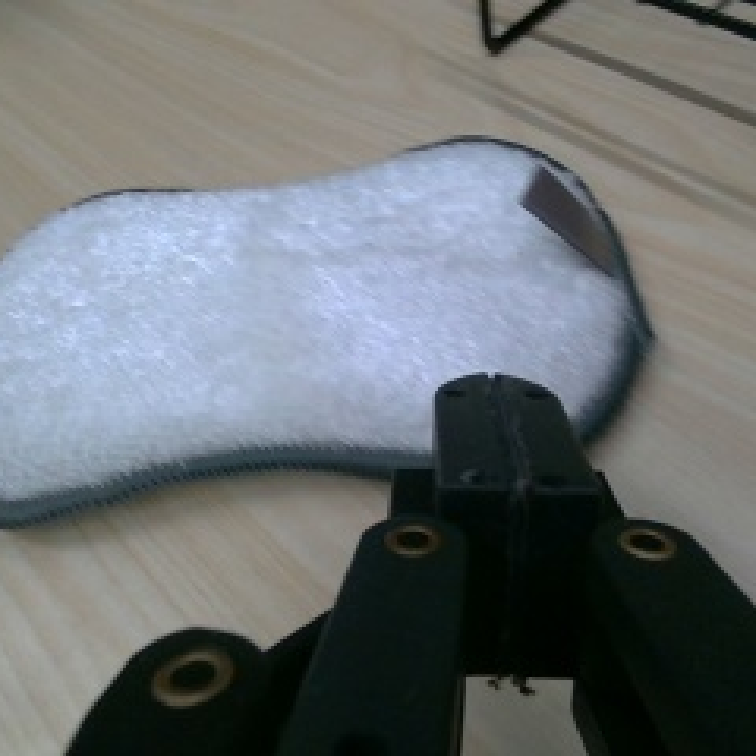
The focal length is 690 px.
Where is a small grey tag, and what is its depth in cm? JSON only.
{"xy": [549, 200], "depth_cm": 17.3}
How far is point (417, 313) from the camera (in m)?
0.162
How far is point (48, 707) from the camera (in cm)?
13.3
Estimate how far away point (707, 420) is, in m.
0.148
